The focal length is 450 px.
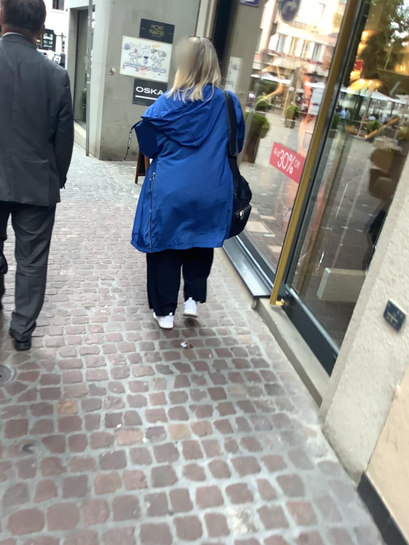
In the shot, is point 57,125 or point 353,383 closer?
point 353,383

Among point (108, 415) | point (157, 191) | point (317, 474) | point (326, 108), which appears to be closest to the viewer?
point (317, 474)

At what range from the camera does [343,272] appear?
10.3ft

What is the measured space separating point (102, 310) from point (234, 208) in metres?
1.08

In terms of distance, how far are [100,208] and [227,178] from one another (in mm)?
2784

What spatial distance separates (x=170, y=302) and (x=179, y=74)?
1292 millimetres

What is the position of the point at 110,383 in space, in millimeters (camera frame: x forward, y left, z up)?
(2188, 451, -566)

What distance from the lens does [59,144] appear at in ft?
6.89

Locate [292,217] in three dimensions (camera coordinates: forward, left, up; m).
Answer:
(2.84, -0.55, 0.31)

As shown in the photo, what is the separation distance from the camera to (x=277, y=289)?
3.00 m

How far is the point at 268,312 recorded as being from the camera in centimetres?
298

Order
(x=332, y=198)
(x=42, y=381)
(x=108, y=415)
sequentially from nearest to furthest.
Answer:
(x=108, y=415)
(x=42, y=381)
(x=332, y=198)

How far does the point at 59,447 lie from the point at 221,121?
164 centimetres

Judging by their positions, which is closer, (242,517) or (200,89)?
(242,517)

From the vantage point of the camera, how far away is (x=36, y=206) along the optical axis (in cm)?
216

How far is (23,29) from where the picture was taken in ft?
6.32

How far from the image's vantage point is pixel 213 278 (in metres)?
3.58

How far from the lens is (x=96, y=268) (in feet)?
11.4

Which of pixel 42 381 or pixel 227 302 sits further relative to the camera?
pixel 227 302

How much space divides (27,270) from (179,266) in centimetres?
82

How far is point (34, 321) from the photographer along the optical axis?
8.31ft

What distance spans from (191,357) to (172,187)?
93 centimetres

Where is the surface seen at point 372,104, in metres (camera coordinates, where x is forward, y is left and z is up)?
(3.24, -1.21, 1.17)
